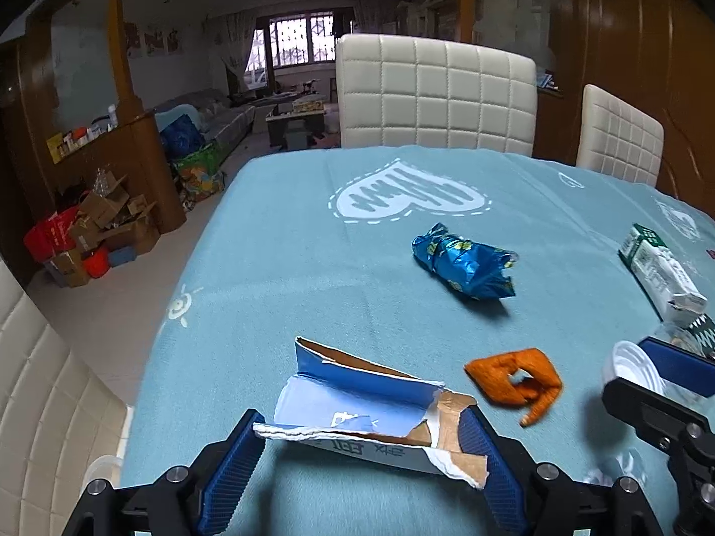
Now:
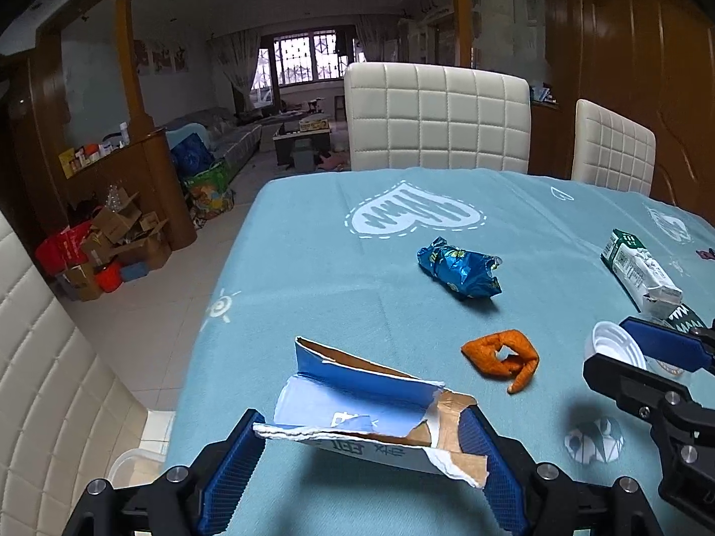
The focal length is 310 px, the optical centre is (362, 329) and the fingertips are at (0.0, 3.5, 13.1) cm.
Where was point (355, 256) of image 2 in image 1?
[340, 244]
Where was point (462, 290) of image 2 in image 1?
[467, 290]
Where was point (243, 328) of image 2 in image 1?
[205, 331]
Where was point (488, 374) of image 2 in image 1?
[499, 403]
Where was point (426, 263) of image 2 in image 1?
[422, 254]
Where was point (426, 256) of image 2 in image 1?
[423, 246]
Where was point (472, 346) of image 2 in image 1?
[481, 367]
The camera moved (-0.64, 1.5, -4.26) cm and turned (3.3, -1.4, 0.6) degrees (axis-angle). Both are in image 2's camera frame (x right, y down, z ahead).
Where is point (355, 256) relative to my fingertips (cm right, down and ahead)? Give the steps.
Match in image 1: (340, 244)
Lens distortion: small
Without the rotation = (340, 244) rotated by (-3.3, 1.4, -0.6) degrees = (347, 263)
Parallax in x = 347 - 355 = -8 px, too small to triangulate
Depth by eye ≈ 28.3 cm
Right of the camera = (x - centre x) * depth / focal length = (355 - 362) * 28.3 / 310 = -0.6 cm
Down from the camera = (y - centre y) * depth / focal length = (256 - 329) * 28.3 / 310 = -6.7 cm
From the fingertips = (right, down, depth) - fingertips = (-0.6, -6.7, 28.3) - (0.0, 3.5, 13.1) = (-0.6, -10.2, 15.2) cm
If I closed now, would that point be between the fingertips? no
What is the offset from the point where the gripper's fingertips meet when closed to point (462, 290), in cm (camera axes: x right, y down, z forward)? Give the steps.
Match in image 1: (467, 290)
Lens distortion: small
Without the rotation = (467, 290) rotated by (-3.3, 1.4, -0.6) degrees = (475, 307)
Parallax in y = 307 - 290 = 17 px
Pixels from centre = 307 - 329 = -22 px
Depth = (focal length * move down - pixels from centre * move ahead) / parallax = (310 * 1.5 - (-22) * (-4.26)) / 17 = (465 - 93.72) / 17 = 371.28 / 17 = 21.8 cm
Right of the camera ≈ 7.3 cm
Down from the camera ≈ -2.9 cm
From the fingertips = (right, down, depth) - fingertips = (7.3, -2.9, 21.8) - (0.0, 3.5, 13.1) = (7.3, -6.4, 8.7) cm
If I closed now, would that point be between the fingertips? no
